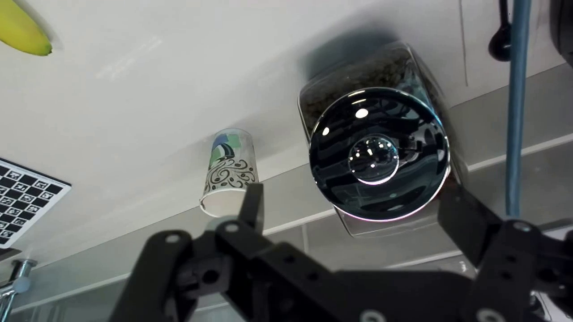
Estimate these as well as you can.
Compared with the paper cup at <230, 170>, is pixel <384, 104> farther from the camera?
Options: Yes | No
No
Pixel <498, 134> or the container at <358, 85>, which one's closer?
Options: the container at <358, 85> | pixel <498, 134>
the container at <358, 85>
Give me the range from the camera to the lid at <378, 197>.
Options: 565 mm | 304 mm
304 mm
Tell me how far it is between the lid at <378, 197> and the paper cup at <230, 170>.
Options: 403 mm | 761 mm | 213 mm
213 mm
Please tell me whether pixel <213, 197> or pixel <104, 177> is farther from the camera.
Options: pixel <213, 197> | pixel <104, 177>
pixel <104, 177>
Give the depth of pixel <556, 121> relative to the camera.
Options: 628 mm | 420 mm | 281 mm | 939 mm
420 mm
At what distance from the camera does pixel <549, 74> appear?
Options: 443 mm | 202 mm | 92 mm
443 mm
